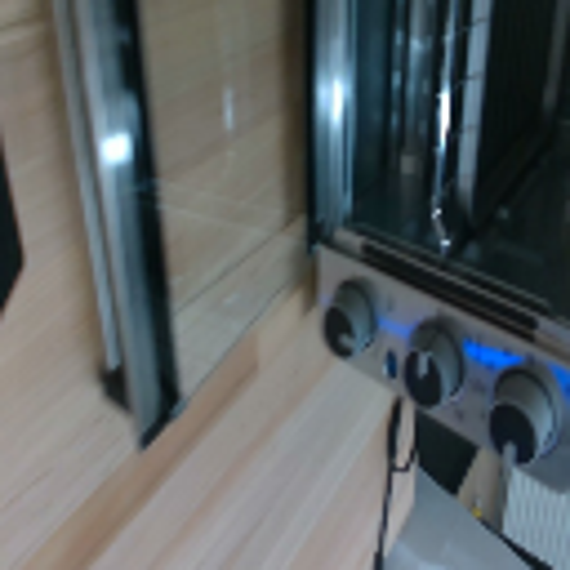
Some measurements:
So how far away from us is point x=389, y=251 in this picture?

15.3 inches

quick q: point x=394, y=305 under 30 inches from the cam?

yes

Which is nearer in depth, point x=282, y=518 or point x=171, y=403?

point x=171, y=403

